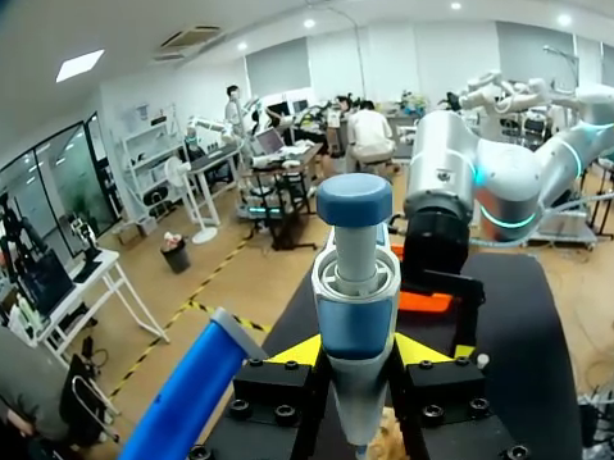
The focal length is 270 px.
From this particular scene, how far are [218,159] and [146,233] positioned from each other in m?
1.682

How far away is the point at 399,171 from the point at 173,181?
2814 mm

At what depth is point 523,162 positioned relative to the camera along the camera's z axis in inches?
10.92

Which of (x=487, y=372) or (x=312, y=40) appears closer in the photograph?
(x=487, y=372)

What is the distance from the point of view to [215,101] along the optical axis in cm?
508.2

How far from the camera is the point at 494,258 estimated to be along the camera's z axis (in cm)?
64.8

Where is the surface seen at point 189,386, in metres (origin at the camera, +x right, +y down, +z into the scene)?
(-0.145, 0.176, 0.257)

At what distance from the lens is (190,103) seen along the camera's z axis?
4535 millimetres

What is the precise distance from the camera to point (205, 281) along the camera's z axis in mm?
2261

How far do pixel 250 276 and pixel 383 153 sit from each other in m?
1.948

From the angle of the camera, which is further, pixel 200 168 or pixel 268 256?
pixel 200 168

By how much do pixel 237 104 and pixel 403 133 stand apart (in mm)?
1872

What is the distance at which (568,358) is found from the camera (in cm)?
31.3

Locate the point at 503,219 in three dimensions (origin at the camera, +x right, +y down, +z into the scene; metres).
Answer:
(0.295, -0.017, 0.337)

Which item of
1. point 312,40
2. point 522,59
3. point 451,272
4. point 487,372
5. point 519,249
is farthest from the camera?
point 312,40

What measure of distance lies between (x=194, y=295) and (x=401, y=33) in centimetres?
502.0

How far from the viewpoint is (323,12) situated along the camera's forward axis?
10.134 ft

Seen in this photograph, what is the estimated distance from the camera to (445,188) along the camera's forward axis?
11.59 inches

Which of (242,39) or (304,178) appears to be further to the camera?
(242,39)

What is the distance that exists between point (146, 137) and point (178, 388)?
4840 millimetres

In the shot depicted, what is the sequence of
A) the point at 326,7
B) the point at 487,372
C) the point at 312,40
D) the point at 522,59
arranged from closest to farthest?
the point at 487,372 → the point at 326,7 → the point at 522,59 → the point at 312,40

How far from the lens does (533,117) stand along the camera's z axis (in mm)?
2723

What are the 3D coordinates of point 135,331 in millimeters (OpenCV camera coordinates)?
(-1487, 813, 1847)
